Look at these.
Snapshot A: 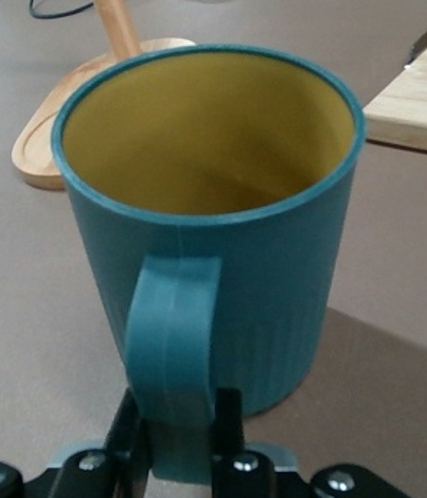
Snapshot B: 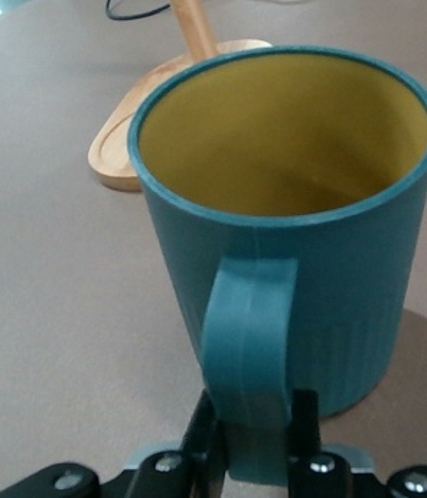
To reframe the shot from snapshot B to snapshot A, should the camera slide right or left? right
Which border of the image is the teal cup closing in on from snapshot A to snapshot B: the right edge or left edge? right edge
